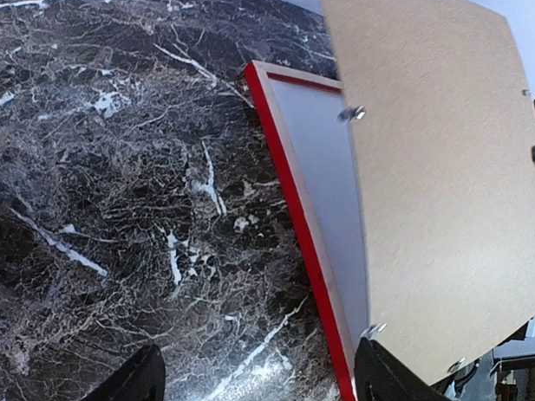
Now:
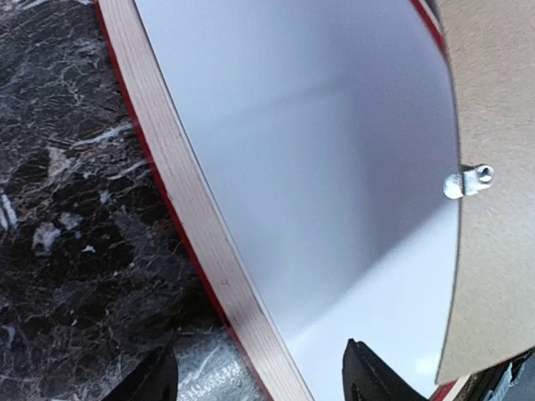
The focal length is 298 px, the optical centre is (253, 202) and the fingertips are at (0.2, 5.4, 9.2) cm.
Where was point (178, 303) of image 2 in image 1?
[294, 269]
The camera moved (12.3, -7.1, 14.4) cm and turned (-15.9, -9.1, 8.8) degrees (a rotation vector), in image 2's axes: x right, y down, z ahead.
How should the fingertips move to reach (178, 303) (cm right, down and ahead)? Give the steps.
In image 1: (294, 269)
Lens distortion: small
Corrected for the turn = (294, 269) rotated by (15.9, 9.1, -8.8) degrees = (346, 175)
Parallax in x = 346 − 178 = 168 px
Pixels from centre = 346 − 253 = 93 px
Depth = (focal length × move right − pixels from centre × move ahead) ÷ parallax = (298 × 12.3 − 93 × 14.4) ÷ 168 = (3665.4 − 1339.2) ÷ 168 = 2326.2 ÷ 168 = 13.8 cm
Right of the camera ≈ -3.7 cm
Down from the camera ≈ 5.0 cm
Offset = (right, down, depth) − fingertips = (-3.7, 5.0, 13.8) − (0.2, 5.4, 9.2) = (-3.9, -0.4, 4.6) cm
Is that point where the fingertips would close? no
